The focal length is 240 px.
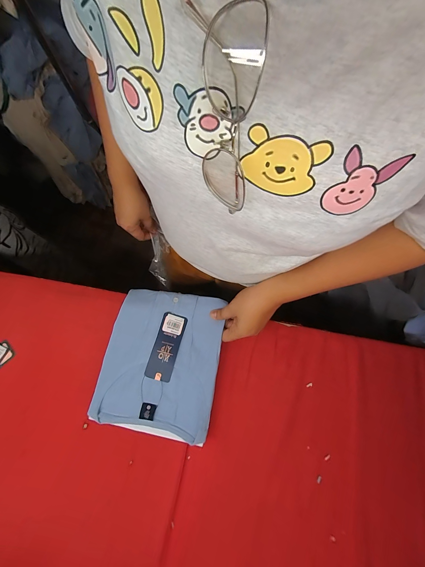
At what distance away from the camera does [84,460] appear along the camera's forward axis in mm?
432

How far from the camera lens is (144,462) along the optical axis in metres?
0.426

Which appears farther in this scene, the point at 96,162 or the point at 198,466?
the point at 96,162

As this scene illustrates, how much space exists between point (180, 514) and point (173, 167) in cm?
51.0

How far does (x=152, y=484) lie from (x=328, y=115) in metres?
0.546

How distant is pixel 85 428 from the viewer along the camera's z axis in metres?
0.444

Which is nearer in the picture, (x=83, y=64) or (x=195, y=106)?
(x=195, y=106)

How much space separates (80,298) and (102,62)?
440mm

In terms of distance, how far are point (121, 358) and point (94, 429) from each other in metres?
0.137

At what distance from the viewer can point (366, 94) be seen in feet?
0.454

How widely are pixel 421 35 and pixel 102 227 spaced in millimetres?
1627

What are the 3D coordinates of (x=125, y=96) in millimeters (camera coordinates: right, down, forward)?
(-69, -148, 193)

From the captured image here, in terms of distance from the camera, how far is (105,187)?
1345 mm

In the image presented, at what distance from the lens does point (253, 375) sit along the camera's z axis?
0.465 metres

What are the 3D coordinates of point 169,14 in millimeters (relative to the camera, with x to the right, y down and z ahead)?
(-26, -164, 149)

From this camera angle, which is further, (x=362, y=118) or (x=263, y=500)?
(x=263, y=500)

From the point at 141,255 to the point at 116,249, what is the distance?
0.526ft

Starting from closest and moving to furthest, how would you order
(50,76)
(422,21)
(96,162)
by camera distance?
(422,21) < (50,76) < (96,162)

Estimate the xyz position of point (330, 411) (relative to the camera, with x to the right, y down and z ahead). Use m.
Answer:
(0.214, 0.233, 0.443)

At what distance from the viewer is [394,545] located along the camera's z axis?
37.3cm

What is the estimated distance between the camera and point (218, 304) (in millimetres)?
486

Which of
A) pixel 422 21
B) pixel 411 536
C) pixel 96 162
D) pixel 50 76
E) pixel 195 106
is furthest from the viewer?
pixel 96 162

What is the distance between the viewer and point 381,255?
1.041 feet
